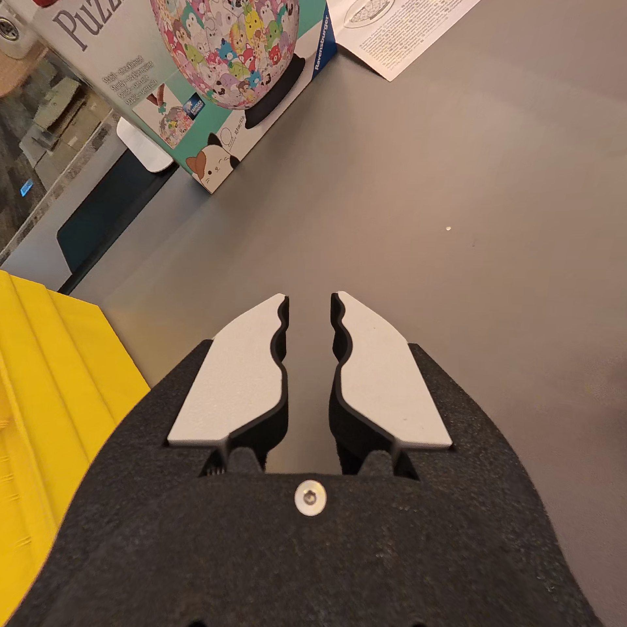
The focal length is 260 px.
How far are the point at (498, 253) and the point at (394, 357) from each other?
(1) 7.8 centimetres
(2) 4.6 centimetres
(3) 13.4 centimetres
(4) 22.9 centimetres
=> (3)
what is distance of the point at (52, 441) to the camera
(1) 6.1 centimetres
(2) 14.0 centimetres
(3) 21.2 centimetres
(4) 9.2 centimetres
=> (2)
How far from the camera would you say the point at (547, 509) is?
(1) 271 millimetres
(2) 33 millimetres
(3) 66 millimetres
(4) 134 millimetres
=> (4)
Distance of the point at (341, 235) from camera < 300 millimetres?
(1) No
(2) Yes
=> (2)
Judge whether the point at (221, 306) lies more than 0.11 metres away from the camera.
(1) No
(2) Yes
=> (2)
